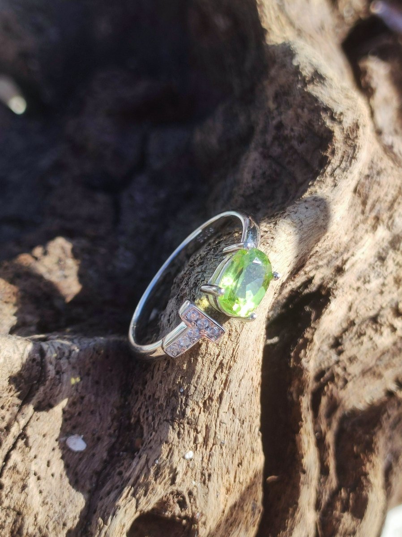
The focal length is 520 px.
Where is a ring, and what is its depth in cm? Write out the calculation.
Location: (219, 289)
Edge pixels: (141, 356), (259, 232)
Apparent span = sqrt((259 - 141)**2 + (356 - 232)**2) = 171 px
Actual span ~ 1.9 cm
Distance from the camera = focal length * actual span / apparent span = 520 * 1.9 / 171 = 5.8 cm
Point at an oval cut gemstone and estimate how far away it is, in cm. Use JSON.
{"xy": [244, 282], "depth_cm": 5.7}
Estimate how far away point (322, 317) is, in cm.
6.7
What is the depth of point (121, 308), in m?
0.075
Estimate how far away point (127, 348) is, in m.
0.065
